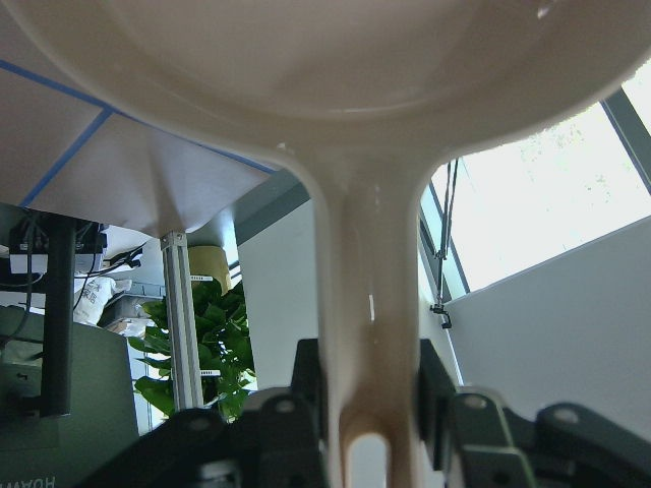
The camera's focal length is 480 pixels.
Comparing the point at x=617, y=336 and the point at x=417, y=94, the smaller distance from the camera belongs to the point at x=417, y=94.
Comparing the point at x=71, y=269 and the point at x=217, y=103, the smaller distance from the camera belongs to the point at x=217, y=103.
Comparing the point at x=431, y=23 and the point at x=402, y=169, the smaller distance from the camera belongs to the point at x=402, y=169.
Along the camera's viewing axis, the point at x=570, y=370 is 51 in out.
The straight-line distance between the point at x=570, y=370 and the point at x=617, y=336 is 6 in.
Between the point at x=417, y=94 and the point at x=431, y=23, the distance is 1 in.
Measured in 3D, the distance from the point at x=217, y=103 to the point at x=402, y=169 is 3 in.
